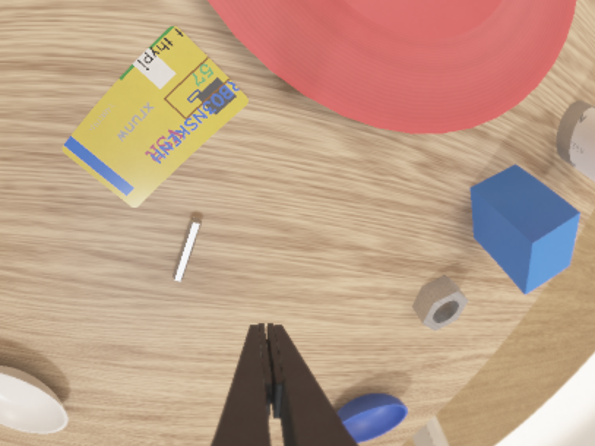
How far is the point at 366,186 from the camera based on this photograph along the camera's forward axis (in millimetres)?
215

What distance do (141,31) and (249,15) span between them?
5.1 cm

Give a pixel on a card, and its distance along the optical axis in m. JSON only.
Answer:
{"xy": [154, 117], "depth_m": 0.162}

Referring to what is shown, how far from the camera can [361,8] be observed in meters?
0.155

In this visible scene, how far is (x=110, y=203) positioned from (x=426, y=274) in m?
0.229

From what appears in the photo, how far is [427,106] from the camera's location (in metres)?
0.180

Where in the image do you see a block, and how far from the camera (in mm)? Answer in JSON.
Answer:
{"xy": [524, 227], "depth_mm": 191}

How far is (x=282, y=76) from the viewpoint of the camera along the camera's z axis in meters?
0.153

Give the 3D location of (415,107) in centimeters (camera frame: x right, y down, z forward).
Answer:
(6.3, -6.1, 17.8)

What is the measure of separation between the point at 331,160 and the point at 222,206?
0.066 m

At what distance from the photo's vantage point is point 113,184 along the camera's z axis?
174 mm

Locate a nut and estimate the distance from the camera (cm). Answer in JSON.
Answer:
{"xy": [436, 297], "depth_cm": 26.3}

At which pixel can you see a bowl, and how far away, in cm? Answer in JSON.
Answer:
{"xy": [13, 398], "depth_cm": 24.0}

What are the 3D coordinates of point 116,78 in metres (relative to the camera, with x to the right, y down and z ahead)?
(-0.083, -0.071, 0.147)

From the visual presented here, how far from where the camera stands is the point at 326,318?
0.885 ft

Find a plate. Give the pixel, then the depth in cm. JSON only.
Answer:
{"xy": [393, 3], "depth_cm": 15.6}

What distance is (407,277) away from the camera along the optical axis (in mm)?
267

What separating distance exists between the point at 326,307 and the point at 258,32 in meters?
0.193

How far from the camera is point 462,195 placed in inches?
9.33
